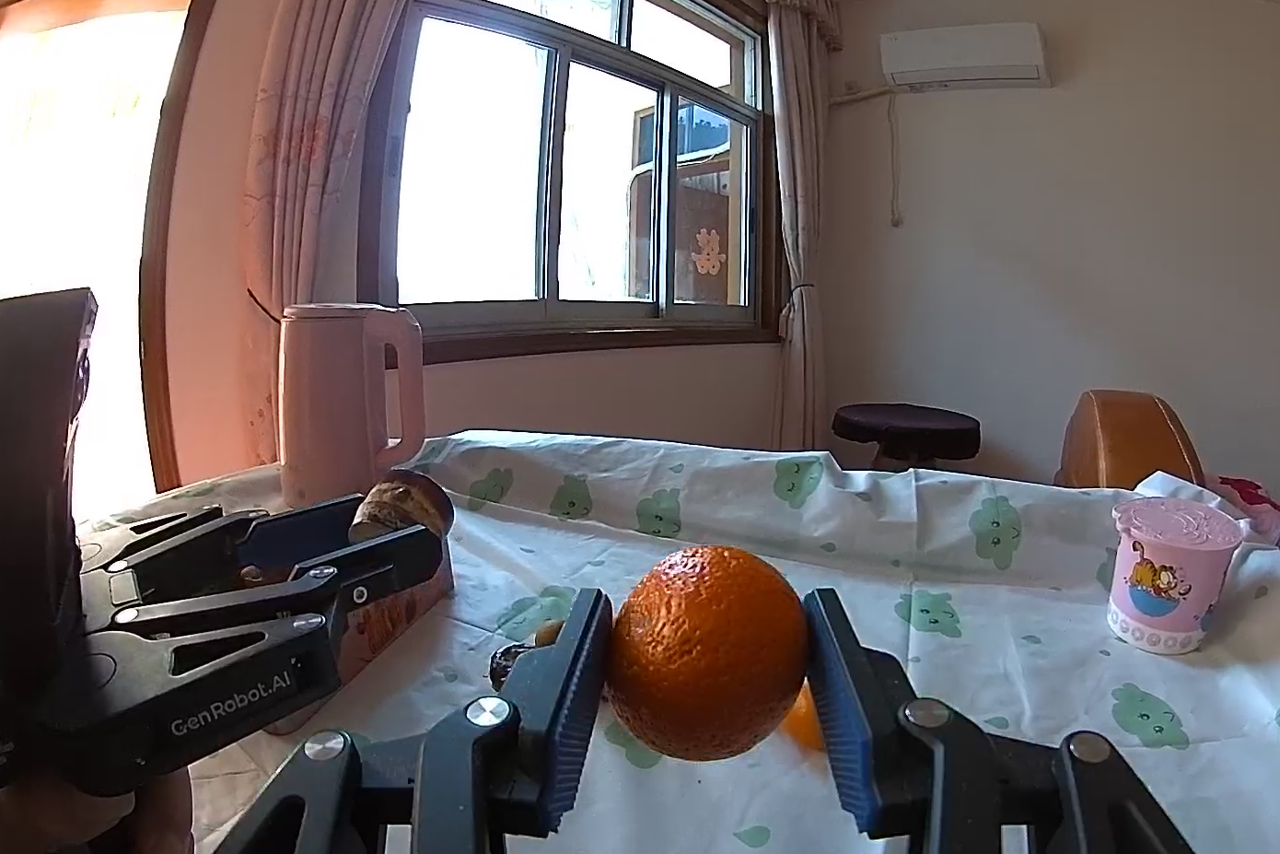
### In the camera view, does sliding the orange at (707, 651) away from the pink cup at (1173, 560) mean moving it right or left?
Left

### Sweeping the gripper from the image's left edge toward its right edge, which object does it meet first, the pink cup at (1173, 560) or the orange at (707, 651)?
The orange

